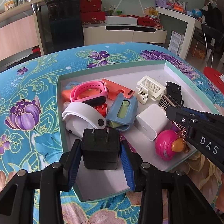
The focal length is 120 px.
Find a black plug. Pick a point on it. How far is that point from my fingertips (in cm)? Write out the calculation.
Where the fingertips would meet: at (99, 142), depth ≈ 13.1 cm
Black plug: at (100, 149), depth ≈ 10.7 cm
Forward = object depth - fingertip depth = 10.7 - 13.1 = -2.4 cm
Right of the fingertips ≈ 0.1 cm
Down from the fingertips ≈ 0.1 cm
Distance = √(forward² + right² + down²) = √((-2.4)² + 0.1² + 0.1²) = 2.4 cm
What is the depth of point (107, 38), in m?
1.213
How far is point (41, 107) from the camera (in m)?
0.218
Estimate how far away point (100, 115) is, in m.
0.152
